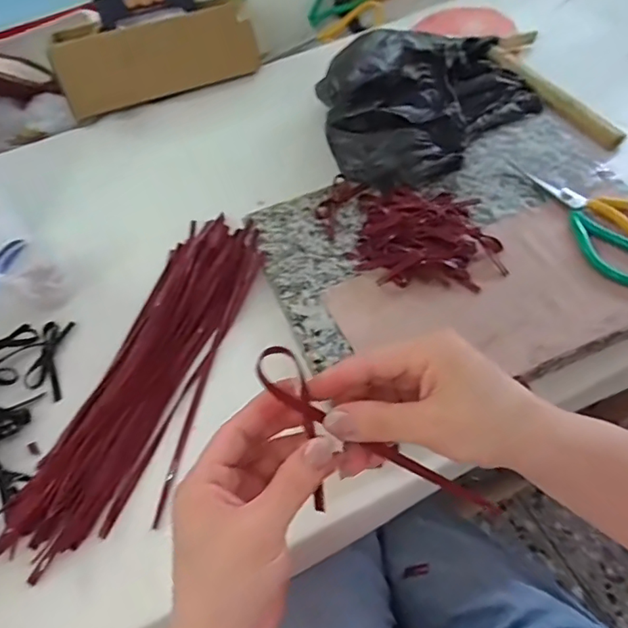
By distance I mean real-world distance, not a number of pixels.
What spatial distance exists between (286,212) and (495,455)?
0.355m

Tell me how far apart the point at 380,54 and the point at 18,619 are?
2.090ft

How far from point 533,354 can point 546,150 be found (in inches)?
10.39

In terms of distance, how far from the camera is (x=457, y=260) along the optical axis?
0.493m

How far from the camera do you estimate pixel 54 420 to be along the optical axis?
46.9 centimetres

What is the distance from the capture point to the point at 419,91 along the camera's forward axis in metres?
0.656

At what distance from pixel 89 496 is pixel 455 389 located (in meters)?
0.307

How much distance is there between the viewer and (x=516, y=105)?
60.7cm

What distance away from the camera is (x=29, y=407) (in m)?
0.472

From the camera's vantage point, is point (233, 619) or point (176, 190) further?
point (176, 190)

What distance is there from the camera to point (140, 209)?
2.191 feet

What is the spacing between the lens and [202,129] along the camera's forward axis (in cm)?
67.9

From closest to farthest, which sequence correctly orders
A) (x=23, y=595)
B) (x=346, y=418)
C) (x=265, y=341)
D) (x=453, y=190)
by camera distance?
(x=346, y=418), (x=23, y=595), (x=265, y=341), (x=453, y=190)

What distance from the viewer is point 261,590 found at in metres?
0.255

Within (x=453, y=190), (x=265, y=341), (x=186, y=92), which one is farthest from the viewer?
(x=186, y=92)

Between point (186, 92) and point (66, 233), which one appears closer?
point (66, 233)

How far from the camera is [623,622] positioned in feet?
3.156

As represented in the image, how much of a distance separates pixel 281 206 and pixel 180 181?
0.604 feet

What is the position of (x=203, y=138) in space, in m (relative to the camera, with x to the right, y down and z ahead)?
(-0.141, -0.225, 0.677)

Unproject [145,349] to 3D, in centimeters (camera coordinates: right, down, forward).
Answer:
(-15.2, 3.2, 47.6)

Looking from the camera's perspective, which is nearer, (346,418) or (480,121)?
(346,418)

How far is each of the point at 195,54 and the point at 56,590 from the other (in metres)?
0.628

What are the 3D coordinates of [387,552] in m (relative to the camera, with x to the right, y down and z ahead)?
(0.073, 0.237, 0.524)
